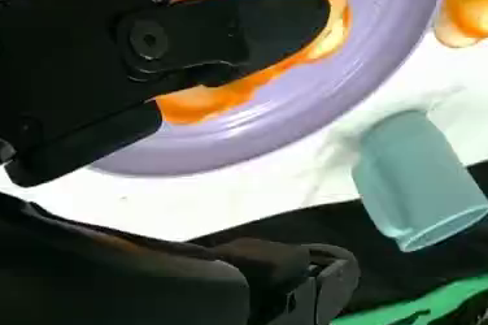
Question: What length does the mug at pixel (422, 198) have in m? Just the number.
Answer: 0.116

Question: i wonder if the mug at pixel (422, 198) is wider than 0.12 m
Answer: No.

